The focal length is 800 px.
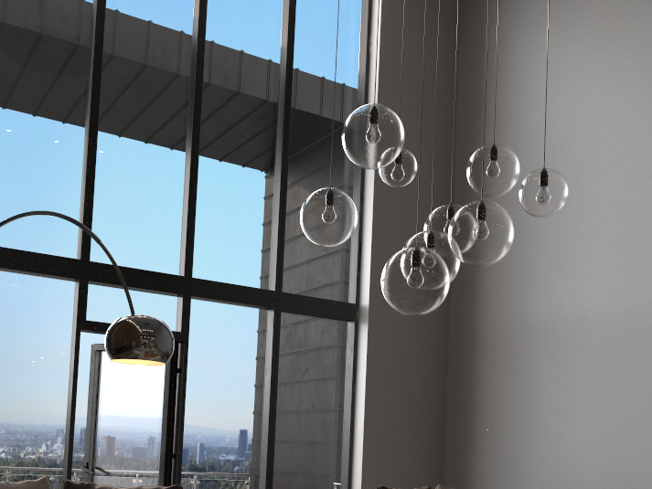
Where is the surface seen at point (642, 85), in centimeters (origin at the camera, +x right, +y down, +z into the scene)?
(240, -117, 651)

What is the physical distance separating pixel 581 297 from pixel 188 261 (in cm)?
321

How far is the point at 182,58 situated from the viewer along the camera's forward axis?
720 cm

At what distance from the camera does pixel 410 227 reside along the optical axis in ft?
25.7

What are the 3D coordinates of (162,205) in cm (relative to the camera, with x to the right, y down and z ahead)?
(-136, -32, 681)

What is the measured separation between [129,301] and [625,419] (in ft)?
13.0

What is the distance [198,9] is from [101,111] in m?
1.28

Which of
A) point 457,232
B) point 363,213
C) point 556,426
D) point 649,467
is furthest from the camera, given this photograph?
point 363,213

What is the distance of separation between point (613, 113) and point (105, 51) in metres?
4.07

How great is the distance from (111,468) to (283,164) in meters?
3.07

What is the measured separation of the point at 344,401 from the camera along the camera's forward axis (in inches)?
291

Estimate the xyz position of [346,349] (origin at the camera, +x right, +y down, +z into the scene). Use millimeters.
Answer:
(191, 979, 7500)

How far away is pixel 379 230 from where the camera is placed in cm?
763

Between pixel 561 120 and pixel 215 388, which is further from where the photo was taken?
pixel 561 120

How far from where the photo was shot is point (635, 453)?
19.0 feet

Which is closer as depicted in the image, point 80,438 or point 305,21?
point 305,21

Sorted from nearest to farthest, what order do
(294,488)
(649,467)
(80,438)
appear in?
(649,467)
(294,488)
(80,438)

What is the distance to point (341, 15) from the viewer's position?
821 centimetres

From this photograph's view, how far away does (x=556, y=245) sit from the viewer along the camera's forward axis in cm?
690

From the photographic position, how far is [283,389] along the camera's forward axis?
7.06 meters

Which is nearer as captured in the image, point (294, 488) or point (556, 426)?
point (556, 426)

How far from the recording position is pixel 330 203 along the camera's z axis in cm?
328

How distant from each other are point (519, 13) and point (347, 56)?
1.60m
